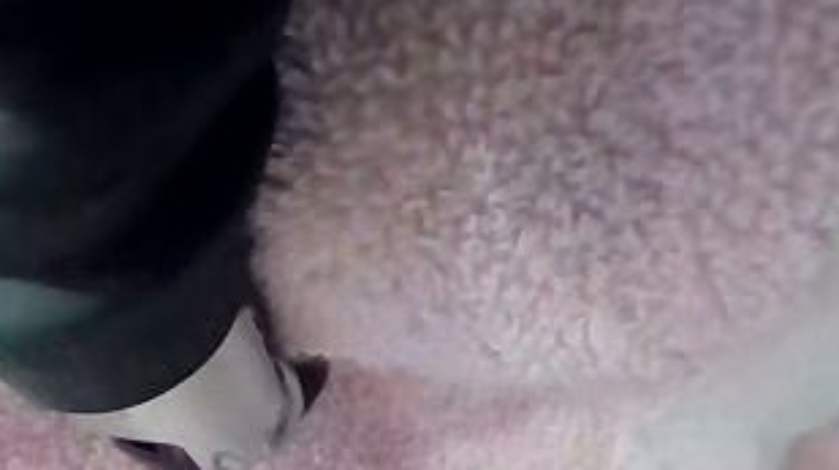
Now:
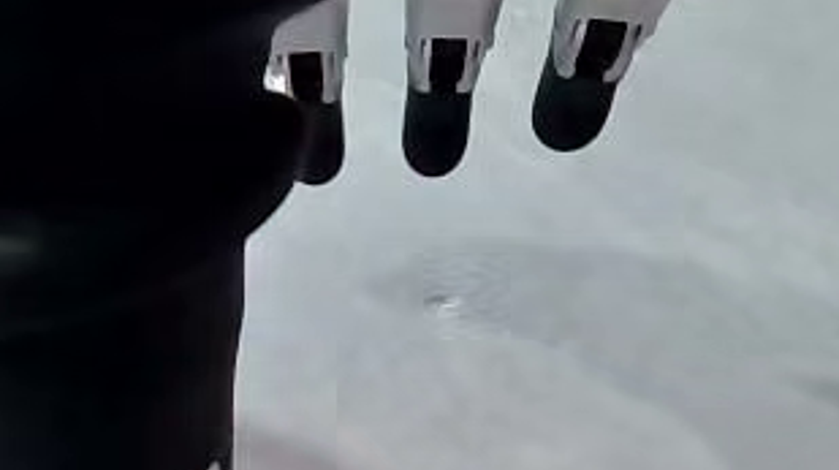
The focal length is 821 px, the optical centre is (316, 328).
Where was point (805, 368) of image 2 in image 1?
hidden
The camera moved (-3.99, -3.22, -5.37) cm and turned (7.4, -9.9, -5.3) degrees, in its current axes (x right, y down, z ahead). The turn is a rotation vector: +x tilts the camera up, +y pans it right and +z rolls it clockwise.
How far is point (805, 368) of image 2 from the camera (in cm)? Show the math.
Same point in image 1: hidden, so can't triangulate
Depth by eye ≈ 19.7 cm
